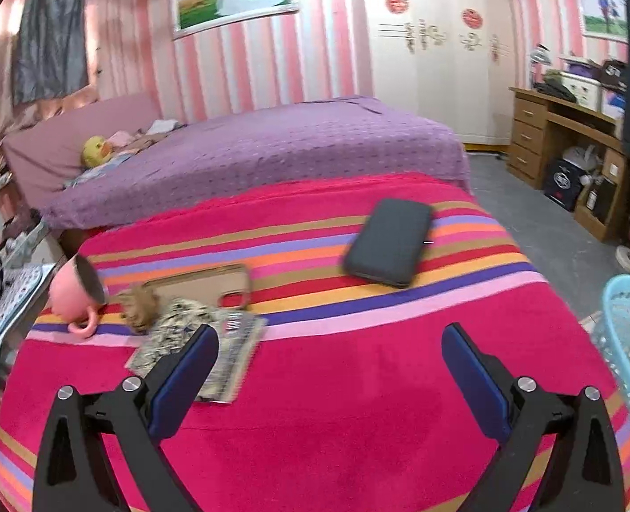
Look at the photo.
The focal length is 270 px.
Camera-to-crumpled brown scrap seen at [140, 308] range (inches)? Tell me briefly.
It's roughly 9.0 inches from the lens.
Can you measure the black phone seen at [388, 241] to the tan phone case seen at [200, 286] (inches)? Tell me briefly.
Best guess: 8.8 inches.
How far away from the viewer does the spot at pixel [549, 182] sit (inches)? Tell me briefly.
Roughly 54.8 inches from the viewpoint.
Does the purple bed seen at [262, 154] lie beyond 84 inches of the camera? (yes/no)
no
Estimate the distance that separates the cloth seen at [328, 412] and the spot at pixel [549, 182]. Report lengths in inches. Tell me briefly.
Roughly 85.3 inches in a straight line.
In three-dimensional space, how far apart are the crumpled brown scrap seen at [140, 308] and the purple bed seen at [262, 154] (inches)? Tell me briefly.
~32.0 inches
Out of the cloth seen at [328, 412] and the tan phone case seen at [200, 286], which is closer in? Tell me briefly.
The cloth, by the look of it.
